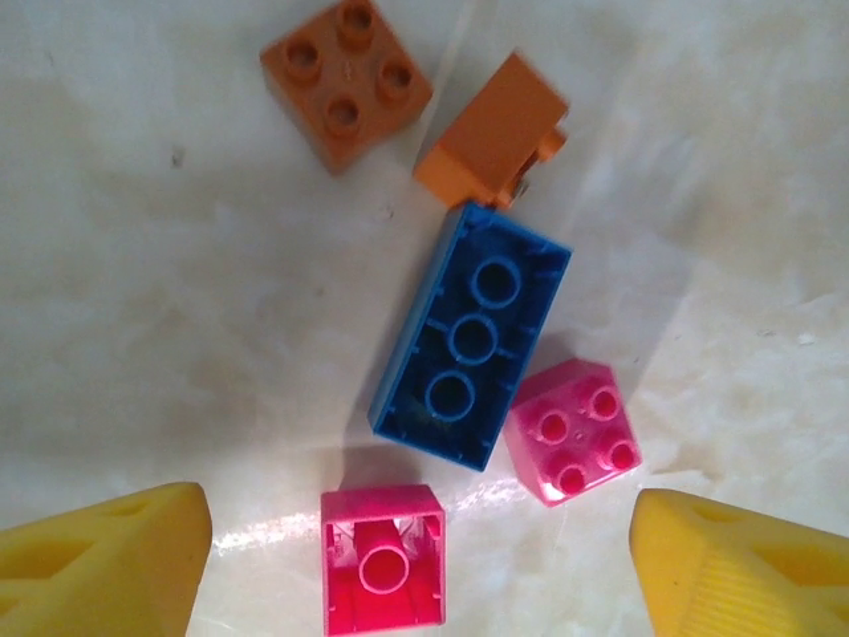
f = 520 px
Putting the orange brick at (345, 80) and the pink brick at (573, 431) in a lunchbox without changing their sideways order in the image, on which side does the orange brick at (345, 80) end up: left or right?
[A] right [B] left
B
Which side should I shove the pink brick at (573, 431) from, right or left, so it slides out of the frame across the more distant side edge?
[A] right [B] left
A
If you crop this photo a little at a time from the top edge, which of the orange brick at (345, 80) or the pink brick at (573, 431) gets cut off first?
[A] the pink brick [B] the orange brick
B
Would a line sliding down from the top of the photo reach the orange brick at (345, 80) before the blue brick at (471, 339)?
[A] yes [B] no
A
